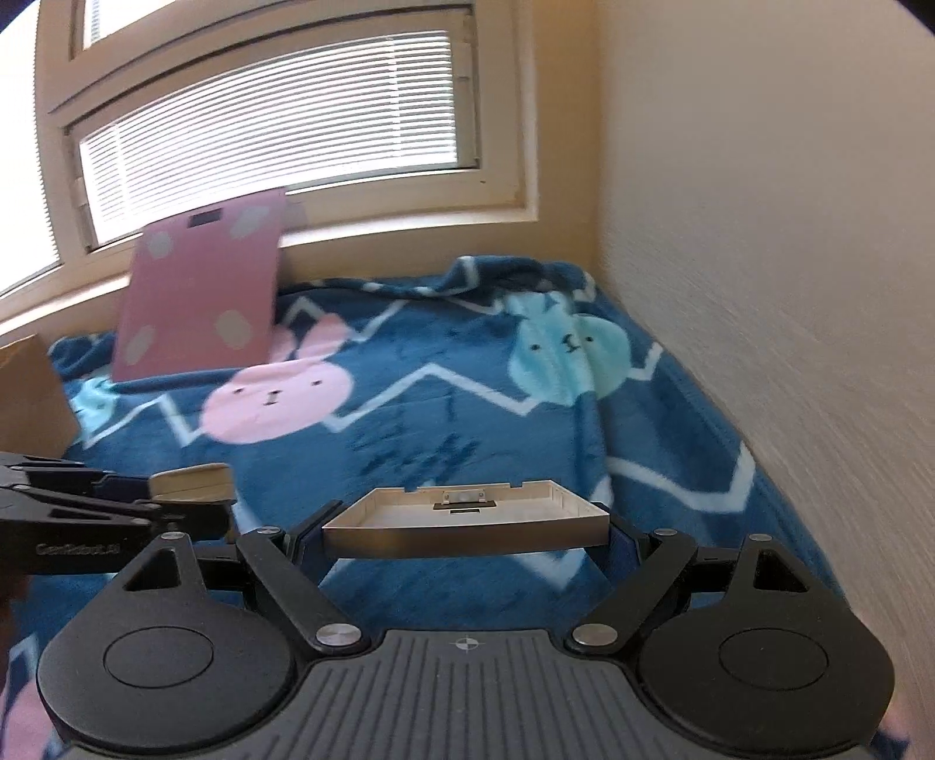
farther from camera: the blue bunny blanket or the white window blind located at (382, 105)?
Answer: The white window blind.
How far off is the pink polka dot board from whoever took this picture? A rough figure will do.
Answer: 464 millimetres.
